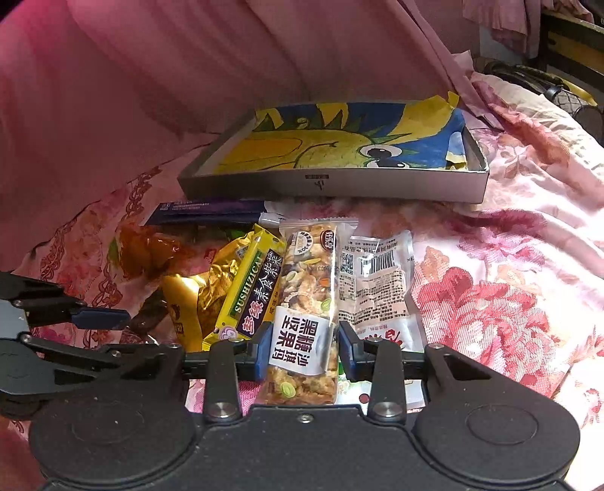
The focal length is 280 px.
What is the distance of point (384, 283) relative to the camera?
0.220 m

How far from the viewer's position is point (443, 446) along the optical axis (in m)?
0.042

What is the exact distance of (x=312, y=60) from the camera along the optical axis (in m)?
0.437

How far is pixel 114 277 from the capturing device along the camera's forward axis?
0.280 metres

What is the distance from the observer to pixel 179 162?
16.76 inches

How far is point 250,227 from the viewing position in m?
0.277

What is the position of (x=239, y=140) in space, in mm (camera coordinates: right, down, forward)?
(-112, -207, 445)

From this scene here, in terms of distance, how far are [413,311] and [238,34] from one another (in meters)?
0.546

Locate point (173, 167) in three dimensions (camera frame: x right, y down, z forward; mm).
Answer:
(-219, -157, 418)

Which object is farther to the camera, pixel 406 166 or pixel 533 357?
pixel 406 166

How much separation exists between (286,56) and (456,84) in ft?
1.037

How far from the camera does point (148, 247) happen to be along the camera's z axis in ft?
0.817

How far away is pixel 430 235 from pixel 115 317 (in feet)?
0.943

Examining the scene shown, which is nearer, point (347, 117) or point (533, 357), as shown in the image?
point (533, 357)

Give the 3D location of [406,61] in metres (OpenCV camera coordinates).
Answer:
(0.187, -0.367, 0.401)

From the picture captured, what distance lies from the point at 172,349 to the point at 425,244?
0.717 feet

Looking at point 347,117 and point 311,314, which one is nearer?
point 311,314

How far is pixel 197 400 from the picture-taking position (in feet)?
0.591

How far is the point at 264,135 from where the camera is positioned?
44.9 cm

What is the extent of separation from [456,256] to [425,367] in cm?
17.1

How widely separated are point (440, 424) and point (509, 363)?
165 mm

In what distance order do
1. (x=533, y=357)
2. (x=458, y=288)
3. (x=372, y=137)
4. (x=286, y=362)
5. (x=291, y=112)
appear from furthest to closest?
(x=291, y=112), (x=372, y=137), (x=458, y=288), (x=533, y=357), (x=286, y=362)

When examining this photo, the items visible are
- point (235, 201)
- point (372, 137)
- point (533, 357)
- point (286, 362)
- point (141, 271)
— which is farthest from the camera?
point (372, 137)
